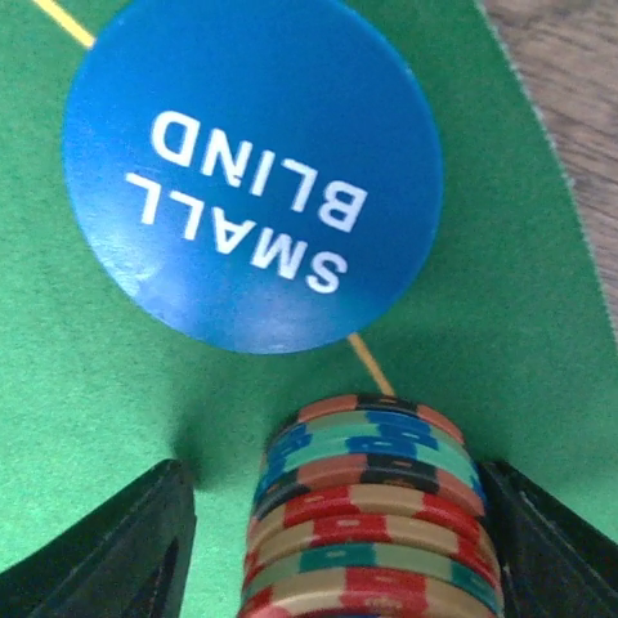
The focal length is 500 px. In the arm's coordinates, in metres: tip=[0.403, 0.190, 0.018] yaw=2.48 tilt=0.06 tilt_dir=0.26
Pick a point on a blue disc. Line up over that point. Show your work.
Blue disc: at (254, 148)
Spot straight below the gripper: (335, 480)
Error right in the image ≈ -0.010 m
Error up in the image ≈ 0.063 m
Image right, in the arm's axes = (cos(yaw), sin(yaw)) = (cos(2.48), sin(2.48)) = (-0.789, 0.614)
Image up, in the arm's axes = (-sin(yaw), cos(yaw)) = (-0.614, -0.789)
Move = error right · image right + error up · image up = -0.010 · (-0.789, 0.614) + 0.063 · (-0.614, -0.789) = (-0.031, -0.056) m
New position = tip + move = (0.403, 0.190) + (-0.031, -0.056) = (0.372, 0.134) m
Length of the move = √((-0.031)² + (-0.056)²) = 0.064 m
Lined up before the move (within 0.02 m)? 0.064 ≥ 0.02, so no
